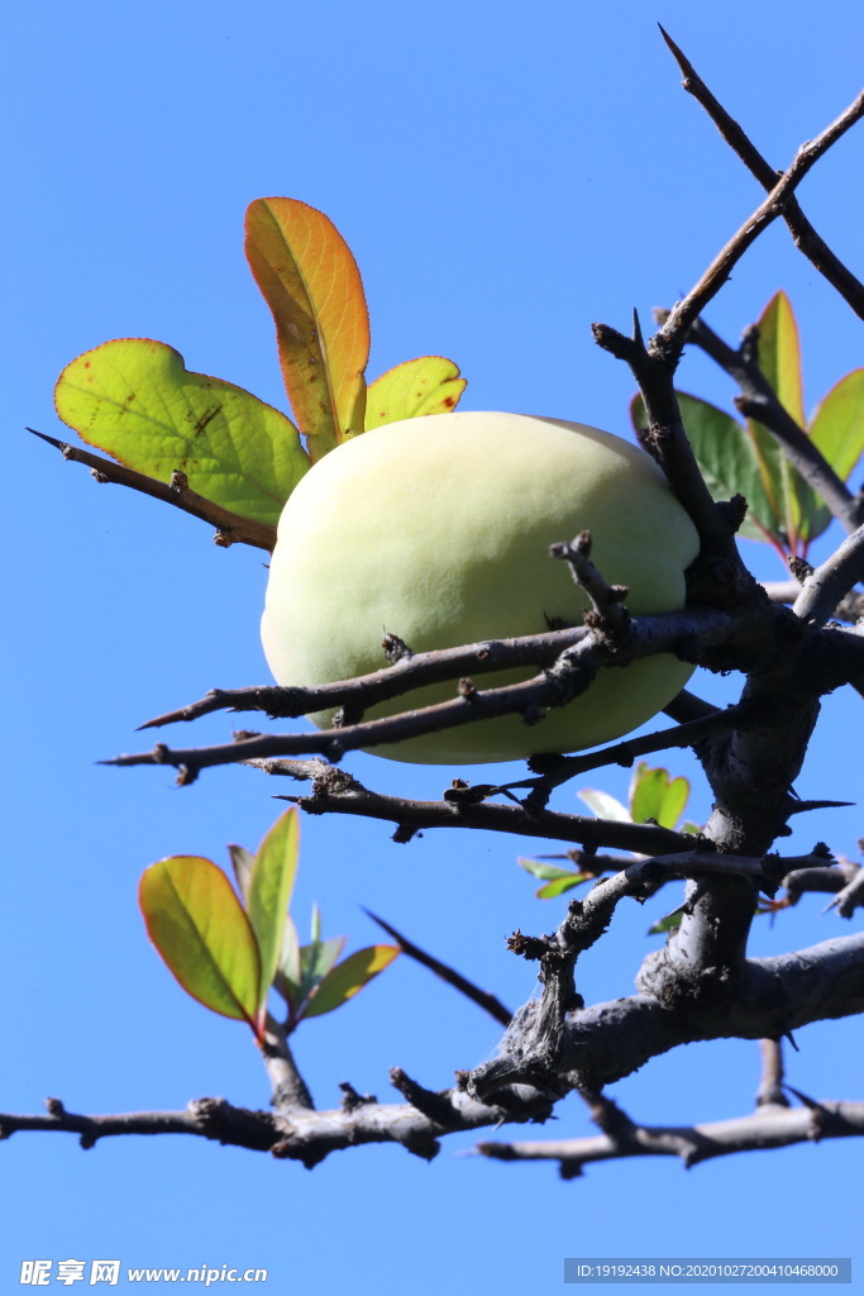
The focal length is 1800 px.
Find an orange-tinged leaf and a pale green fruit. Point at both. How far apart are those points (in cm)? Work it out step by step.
Orange-tinged leaf: at (314, 315), depth ≈ 32.7 cm
Pale green fruit: at (472, 565), depth ≈ 27.1 cm
Difference in the image plane ≈ 5.5 cm
Depth difference = 32.7 - 27.1 = 5.6 cm
Straight-line distance = √(difference in the image plane² + depth difference²) = √(5.5² + 5.6²) = 7.8 cm
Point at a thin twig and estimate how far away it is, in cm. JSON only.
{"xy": [170, 495], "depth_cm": 31.4}
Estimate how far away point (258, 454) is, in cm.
32.3
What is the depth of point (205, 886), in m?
0.424
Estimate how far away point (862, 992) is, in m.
0.391
